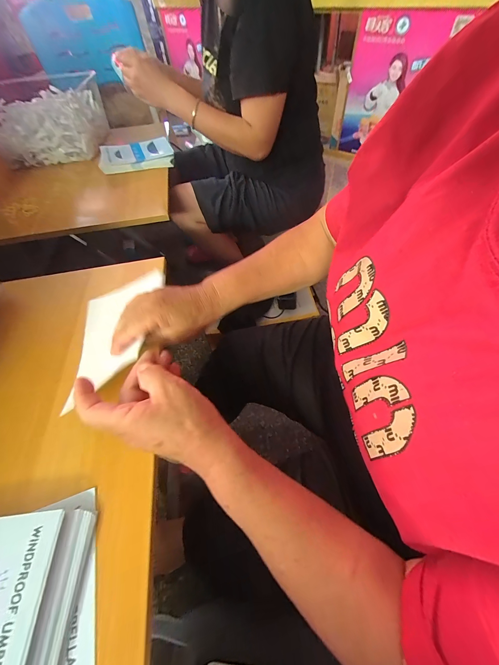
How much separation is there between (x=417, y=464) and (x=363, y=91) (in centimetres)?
234.7

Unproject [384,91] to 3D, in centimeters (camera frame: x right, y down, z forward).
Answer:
(87.3, -155.4, 162.5)

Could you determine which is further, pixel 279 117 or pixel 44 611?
pixel 279 117

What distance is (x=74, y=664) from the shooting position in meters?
0.196

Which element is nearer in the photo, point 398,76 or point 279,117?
point 279,117

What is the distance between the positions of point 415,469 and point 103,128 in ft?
3.835

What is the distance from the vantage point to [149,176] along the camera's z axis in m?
0.735

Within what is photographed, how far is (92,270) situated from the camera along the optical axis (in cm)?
43.6

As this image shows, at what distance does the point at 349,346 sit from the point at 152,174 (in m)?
0.777

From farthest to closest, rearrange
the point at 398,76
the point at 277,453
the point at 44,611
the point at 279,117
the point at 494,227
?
the point at 398,76
the point at 277,453
the point at 279,117
the point at 44,611
the point at 494,227

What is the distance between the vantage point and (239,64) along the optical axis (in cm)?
53.4

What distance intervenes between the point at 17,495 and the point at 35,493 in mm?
16

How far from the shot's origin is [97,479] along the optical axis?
0.261 metres

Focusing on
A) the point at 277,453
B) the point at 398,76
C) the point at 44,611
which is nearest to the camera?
the point at 44,611

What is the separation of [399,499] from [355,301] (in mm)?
136

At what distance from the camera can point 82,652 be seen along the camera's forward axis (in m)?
0.199

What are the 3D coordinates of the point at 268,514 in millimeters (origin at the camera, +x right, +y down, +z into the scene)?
(13, 125, 186)

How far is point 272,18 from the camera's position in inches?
20.92

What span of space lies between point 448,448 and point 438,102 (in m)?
0.210

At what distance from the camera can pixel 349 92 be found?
171.3 cm

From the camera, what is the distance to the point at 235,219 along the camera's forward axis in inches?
31.16

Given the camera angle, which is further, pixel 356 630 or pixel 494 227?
pixel 356 630

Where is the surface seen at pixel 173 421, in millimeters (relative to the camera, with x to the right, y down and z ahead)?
(-55, 65, 196)
